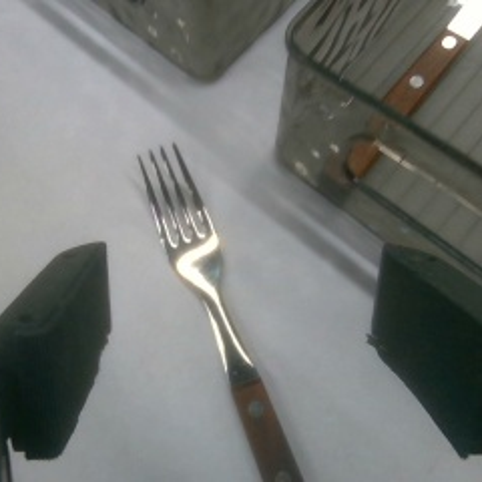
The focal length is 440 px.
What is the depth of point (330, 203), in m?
0.199
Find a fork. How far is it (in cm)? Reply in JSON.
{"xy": [189, 237], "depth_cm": 19.9}
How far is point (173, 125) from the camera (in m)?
0.215
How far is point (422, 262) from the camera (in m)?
0.087
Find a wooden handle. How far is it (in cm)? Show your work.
Location: (266, 436)
Edges: (250, 440), (282, 428)
Span in pixels = √((282 - 250)² + (440 - 428)²) = 34 px
Physical span ≈ 1.3 cm
Distance = focal length · physical span / span in pixels = 440 · 1.3 / 34 = 16.8 cm
